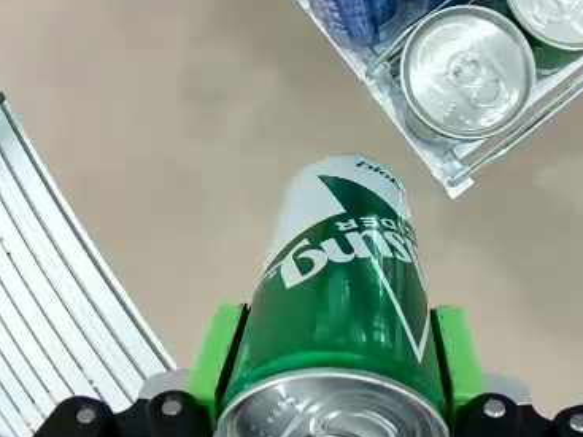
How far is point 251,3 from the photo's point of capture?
360mm

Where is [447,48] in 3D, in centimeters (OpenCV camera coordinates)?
(5.9, -6.4, 20.5)

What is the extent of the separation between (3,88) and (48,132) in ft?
0.19

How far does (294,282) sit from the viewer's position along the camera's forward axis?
126 millimetres

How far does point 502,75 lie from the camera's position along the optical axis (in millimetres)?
202

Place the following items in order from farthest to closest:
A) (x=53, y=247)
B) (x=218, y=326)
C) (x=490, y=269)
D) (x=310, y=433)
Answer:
(x=53, y=247) → (x=490, y=269) → (x=218, y=326) → (x=310, y=433)

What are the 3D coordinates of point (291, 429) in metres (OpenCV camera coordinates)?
(0.000, 0.039, 0.102)

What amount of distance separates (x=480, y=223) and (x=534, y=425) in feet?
0.84

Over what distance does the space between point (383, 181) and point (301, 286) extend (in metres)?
0.08

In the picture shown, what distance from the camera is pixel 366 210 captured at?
0.512ft

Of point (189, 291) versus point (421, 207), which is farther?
point (189, 291)

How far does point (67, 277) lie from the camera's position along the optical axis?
0.56 meters

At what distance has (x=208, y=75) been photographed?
370 millimetres

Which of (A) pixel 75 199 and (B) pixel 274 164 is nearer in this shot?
(B) pixel 274 164

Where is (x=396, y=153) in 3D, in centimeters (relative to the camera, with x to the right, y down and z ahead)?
(6.5, -4.0, 35.0)

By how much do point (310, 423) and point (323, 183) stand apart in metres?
0.09

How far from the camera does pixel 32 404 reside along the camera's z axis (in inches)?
22.96

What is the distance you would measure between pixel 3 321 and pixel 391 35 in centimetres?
51.0

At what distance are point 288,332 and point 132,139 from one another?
1.007 ft

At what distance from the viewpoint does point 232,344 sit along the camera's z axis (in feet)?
0.42

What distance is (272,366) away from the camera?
0.331 ft

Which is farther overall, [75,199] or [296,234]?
[75,199]

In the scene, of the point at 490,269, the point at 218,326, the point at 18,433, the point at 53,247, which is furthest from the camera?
the point at 18,433
